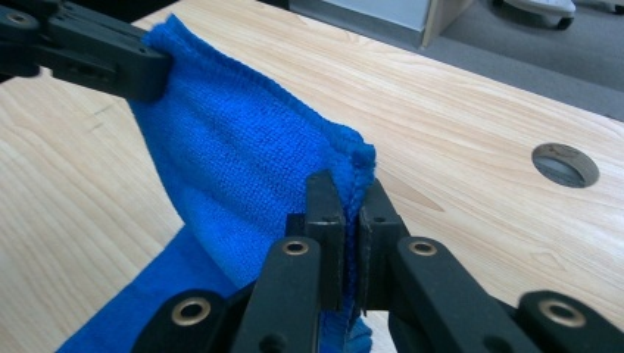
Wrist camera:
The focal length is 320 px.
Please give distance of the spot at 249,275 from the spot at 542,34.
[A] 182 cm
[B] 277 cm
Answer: A
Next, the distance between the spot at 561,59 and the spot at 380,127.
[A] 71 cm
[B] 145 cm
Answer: B
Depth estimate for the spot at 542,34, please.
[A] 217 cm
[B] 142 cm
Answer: B
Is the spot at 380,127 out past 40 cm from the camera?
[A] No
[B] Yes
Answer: A
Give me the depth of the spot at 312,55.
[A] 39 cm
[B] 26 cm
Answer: A
